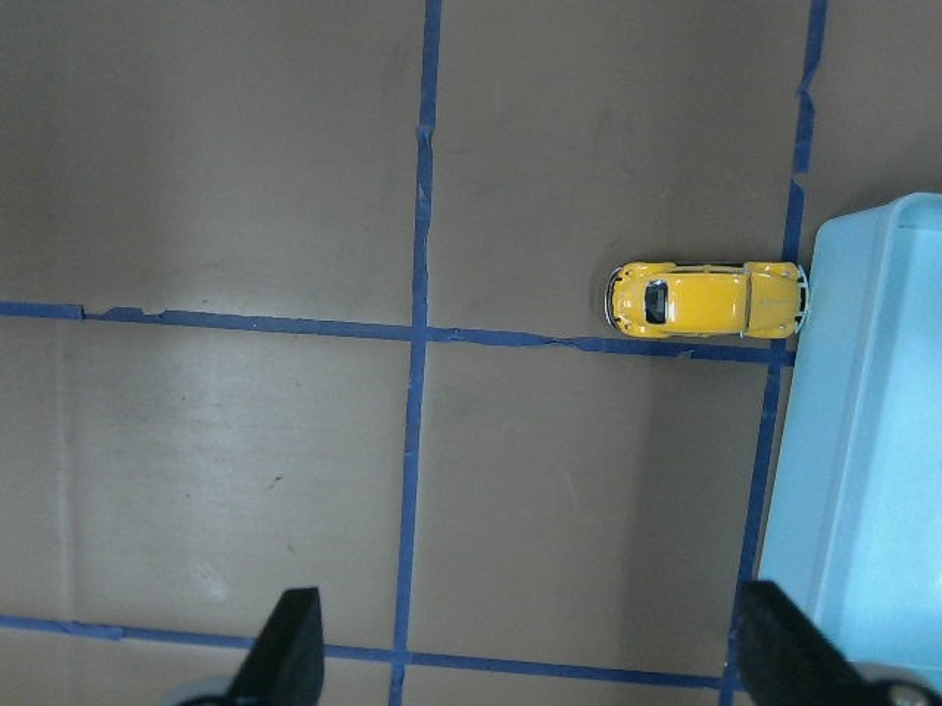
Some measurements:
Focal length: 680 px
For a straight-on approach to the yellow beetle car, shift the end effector 0.099 metres right and 0.061 metres up.
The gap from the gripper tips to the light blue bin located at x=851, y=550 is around 0.405 metres.
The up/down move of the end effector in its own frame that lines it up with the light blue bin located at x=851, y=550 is 0.112 metres down.
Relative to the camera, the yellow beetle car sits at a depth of 0.421 metres.
